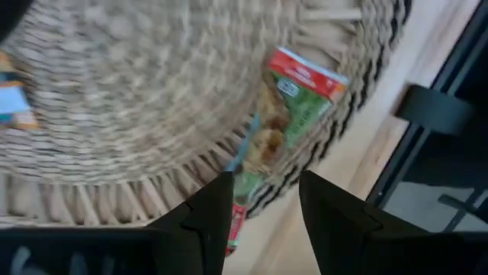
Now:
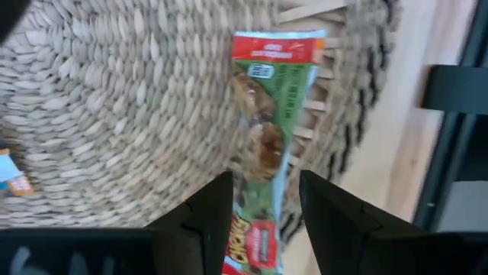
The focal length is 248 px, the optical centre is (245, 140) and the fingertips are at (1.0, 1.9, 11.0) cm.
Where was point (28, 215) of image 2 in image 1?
[27, 148]
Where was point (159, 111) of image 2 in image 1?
[178, 75]
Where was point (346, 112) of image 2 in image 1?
[337, 110]
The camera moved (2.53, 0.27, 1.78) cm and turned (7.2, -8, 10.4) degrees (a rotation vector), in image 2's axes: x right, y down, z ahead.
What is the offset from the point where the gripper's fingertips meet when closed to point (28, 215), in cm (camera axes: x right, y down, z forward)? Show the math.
Match in image 1: (27, 148)
Lens distortion: small
Corrected for the turn = (27, 148) rotated by (-7.2, 8, -10.4) degrees = (85, 210)
Disparity in x = 85 - 28 = 57 px
Pixels from centre = 85 - 245 = -160 px
Depth = (focal length * move right - pixels from centre * move ahead) / disparity = (248 * 2.53 - (-160) * 1.78) / 57 = (627.44 - (-284.8)) / 57 = 912.24 / 57 = 16.0 cm
Right of the camera: about -14.2 cm
Down from the camera: about 4.9 cm
Offset = (right, down, depth) - fingertips = (-14.2, 4.9, 16.0) - (1.0, 1.9, 11.0) = (-15.2, 3.0, 5.0) cm
Between the fingers? no
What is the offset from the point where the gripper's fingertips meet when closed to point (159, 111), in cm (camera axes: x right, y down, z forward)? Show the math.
Match in image 1: (178, 75)
Lens distortion: small
Corrected for the turn = (178, 75) rotated by (-7.2, 8, -10.4) degrees = (208, 118)
Disparity in x = 208 - 159 = 49 px
Pixels from centre = 208 - 245 = -37 px
Depth = (focal length * move right - pixels from centre * move ahead) / disparity = (248 * 2.53 - (-37) * 1.78) / 49 = (627.44 - (-65.86)) / 49 = 693.3 / 49 = 14.1 cm
Right of the camera = (x - centre x) * depth / focal length = (159 - 245) * 14.1 / 248 = -4.9 cm
Down from the camera = (y - centre y) * depth / focal length = (111 - 140) * 14.1 / 248 = -1.6 cm
Offset = (right, down, depth) - fingertips = (-4.9, -1.6, 14.1) - (1.0, 1.9, 11.0) = (-5.9, -3.5, 3.1) cm
Between the fingers? no
